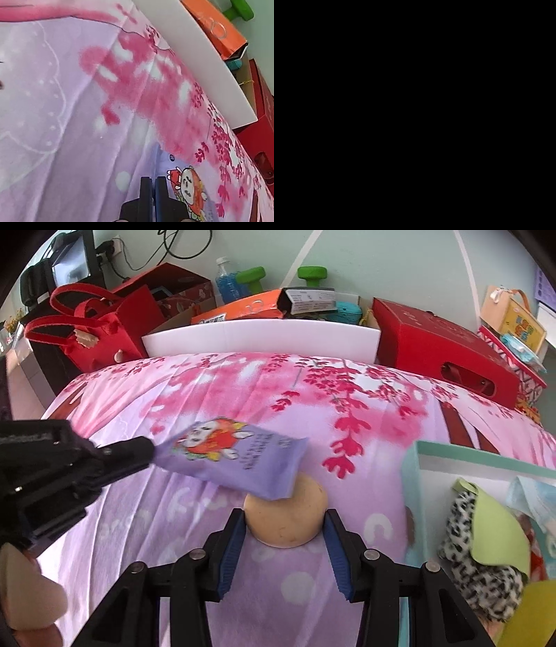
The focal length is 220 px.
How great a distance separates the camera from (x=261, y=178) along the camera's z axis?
1.219 ft

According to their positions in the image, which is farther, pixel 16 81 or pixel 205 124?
pixel 205 124

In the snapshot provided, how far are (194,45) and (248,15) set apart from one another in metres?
0.291

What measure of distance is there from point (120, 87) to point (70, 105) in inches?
2.03

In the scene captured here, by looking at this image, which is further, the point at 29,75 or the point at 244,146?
the point at 244,146

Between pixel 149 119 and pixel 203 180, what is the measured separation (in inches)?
3.73

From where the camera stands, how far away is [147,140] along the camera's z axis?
17.6 centimetres

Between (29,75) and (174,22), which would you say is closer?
(29,75)

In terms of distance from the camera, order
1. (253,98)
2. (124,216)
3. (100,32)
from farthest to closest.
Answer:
(253,98), (100,32), (124,216)

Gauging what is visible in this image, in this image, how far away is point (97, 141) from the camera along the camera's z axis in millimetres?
140

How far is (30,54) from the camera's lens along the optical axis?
12.5 centimetres

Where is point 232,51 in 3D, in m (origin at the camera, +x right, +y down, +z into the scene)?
(0.131, -0.086, 0.273)

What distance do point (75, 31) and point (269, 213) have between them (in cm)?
46.7

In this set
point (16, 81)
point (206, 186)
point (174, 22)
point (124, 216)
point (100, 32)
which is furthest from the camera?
point (174, 22)

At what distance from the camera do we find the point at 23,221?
8.7 centimetres

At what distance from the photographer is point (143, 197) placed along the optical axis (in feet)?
0.332

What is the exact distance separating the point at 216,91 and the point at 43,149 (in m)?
0.280

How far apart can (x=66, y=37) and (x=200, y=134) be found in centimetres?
17.8

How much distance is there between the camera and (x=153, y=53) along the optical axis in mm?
228

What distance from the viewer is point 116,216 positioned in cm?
12.9

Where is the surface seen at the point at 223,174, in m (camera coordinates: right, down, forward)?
(0.110, 0.081, 0.253)

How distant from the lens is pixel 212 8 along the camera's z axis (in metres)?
0.281

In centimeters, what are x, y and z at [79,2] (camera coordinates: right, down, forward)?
(-5.3, -10.0, 17.5)
